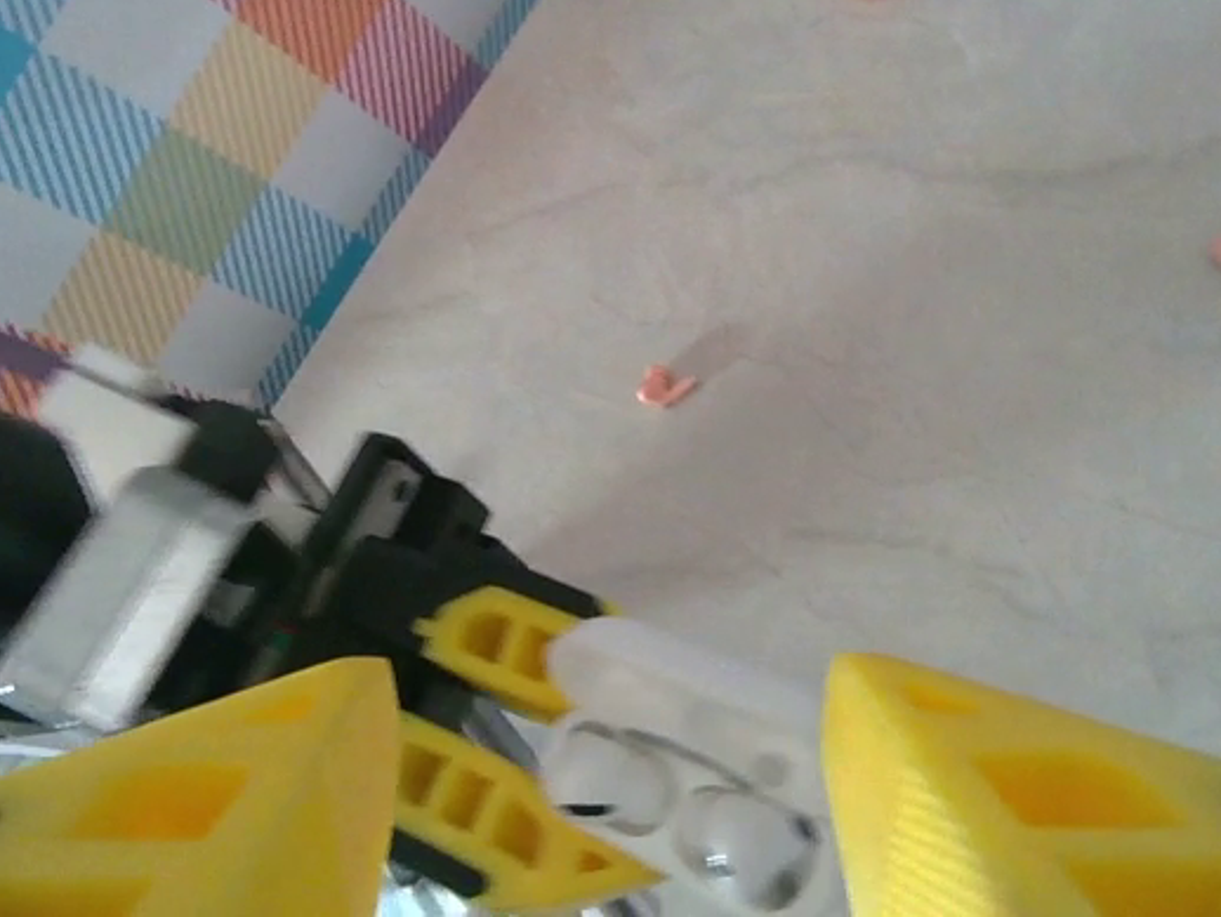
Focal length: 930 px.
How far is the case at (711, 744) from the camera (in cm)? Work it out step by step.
Actual size ≈ 3.9 cm
Edges: (665, 870), (741, 667)
Size in the image = √((741 - 665)² + (870 - 667)²) = 217 px
Depth = focal length × actual size / size in the image = 930 × 3.9 / 217 = 16.7 cm
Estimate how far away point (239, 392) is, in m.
0.756
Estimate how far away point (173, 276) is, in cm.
68.3
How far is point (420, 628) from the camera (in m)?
0.197
